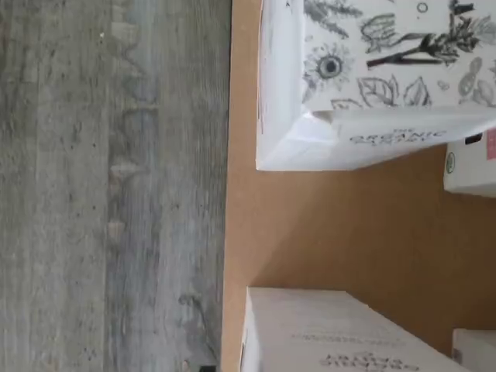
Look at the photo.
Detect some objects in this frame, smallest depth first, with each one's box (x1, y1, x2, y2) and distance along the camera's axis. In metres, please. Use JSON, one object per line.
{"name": "white printed cardboard box", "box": [257, 0, 496, 170], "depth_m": 0.126}
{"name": "white printed cardboard box", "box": [239, 288, 467, 372], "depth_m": 0.184}
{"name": "white printed cardboard box", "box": [444, 129, 496, 197], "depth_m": 0.278}
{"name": "white printed cardboard box", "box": [453, 329, 496, 372], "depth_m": 0.284}

